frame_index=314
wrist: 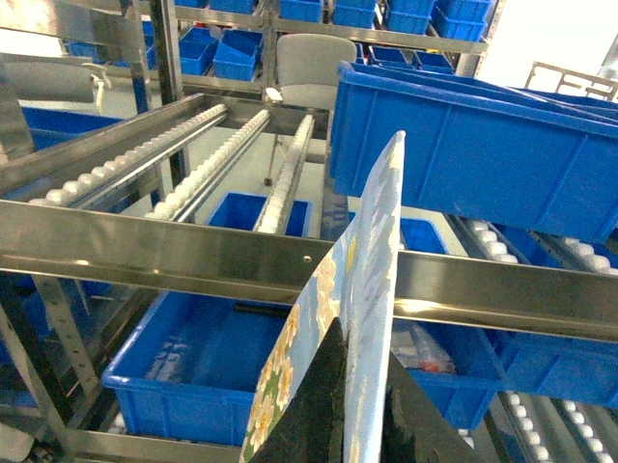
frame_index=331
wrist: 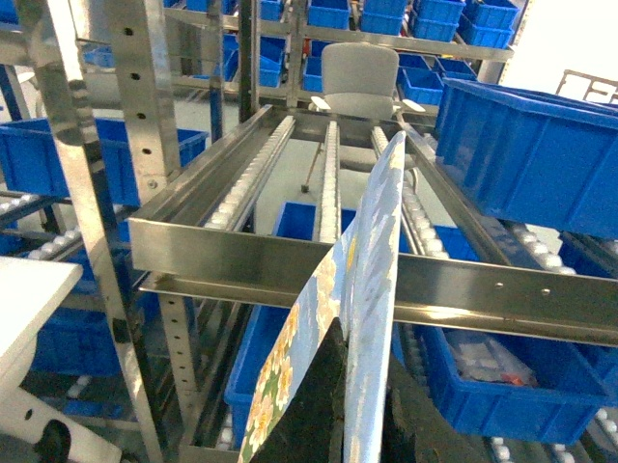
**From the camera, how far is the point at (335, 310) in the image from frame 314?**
5.0 inches

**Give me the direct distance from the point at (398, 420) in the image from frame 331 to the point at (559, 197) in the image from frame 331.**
24.7 inches

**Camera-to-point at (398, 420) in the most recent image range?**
2.6 inches

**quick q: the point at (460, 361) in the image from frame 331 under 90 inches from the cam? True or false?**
True

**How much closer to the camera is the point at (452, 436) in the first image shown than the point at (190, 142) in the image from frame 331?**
40.7 inches

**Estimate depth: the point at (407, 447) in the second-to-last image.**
2.4 inches

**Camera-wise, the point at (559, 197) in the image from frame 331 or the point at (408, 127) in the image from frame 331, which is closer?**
The point at (559, 197) in the image from frame 331

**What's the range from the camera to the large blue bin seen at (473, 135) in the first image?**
20.9 inches

